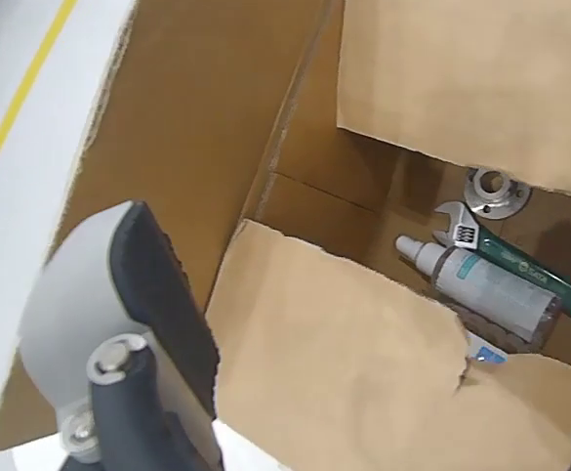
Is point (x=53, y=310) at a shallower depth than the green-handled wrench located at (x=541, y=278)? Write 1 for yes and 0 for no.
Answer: 1
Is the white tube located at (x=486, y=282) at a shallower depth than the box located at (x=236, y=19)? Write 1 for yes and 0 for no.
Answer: 0
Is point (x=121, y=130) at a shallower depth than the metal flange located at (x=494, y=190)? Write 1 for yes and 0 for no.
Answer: 1
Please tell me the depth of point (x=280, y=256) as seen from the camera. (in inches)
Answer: around 11.1 inches
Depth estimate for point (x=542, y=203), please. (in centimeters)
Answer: around 34.0 centimeters
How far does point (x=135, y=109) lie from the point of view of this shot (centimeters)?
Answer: around 22.6 centimeters
